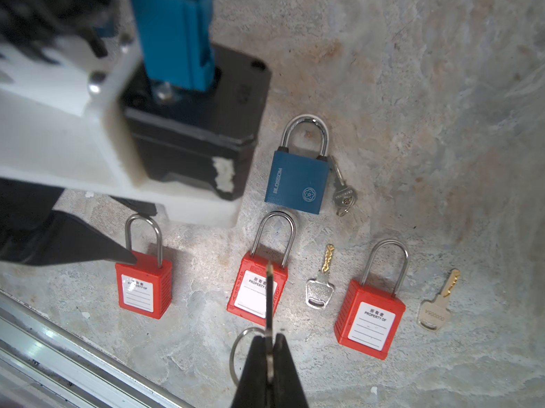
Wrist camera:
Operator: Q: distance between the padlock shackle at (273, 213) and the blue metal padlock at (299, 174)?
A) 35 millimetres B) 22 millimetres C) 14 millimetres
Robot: A
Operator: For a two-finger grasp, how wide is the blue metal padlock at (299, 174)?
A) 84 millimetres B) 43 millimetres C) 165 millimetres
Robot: B
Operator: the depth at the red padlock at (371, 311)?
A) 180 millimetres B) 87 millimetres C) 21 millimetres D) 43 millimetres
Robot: A
